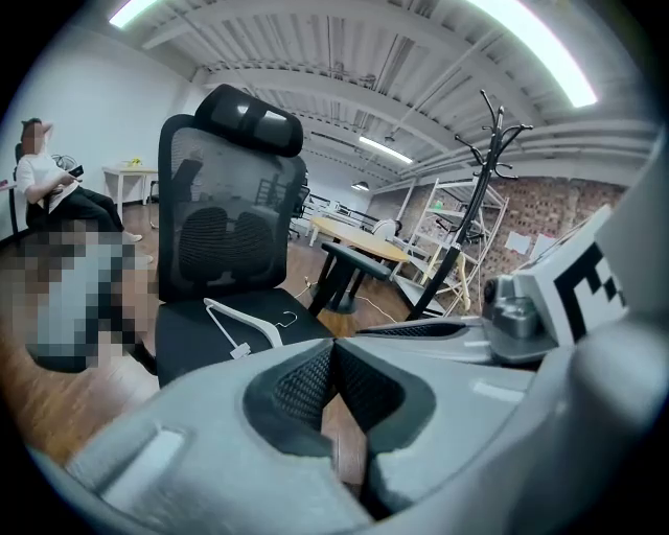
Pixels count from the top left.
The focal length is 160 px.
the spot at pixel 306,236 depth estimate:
3.6m
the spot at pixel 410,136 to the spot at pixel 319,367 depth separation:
2.5m
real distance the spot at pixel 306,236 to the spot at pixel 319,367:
3.6m
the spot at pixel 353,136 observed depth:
3.4m
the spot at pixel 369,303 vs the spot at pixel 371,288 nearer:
the spot at pixel 369,303
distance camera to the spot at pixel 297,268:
2.0m
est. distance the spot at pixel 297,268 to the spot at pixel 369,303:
1.0m
